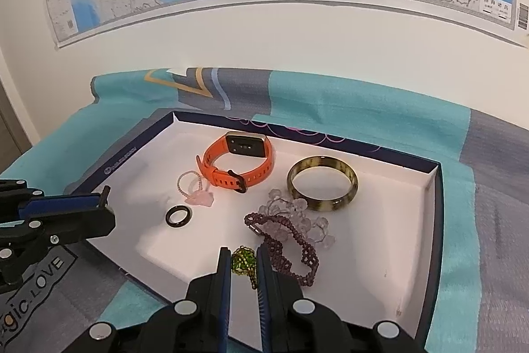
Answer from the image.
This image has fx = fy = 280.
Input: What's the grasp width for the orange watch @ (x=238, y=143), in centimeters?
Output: 6.9 cm
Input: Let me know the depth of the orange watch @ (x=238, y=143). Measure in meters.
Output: 0.271 m
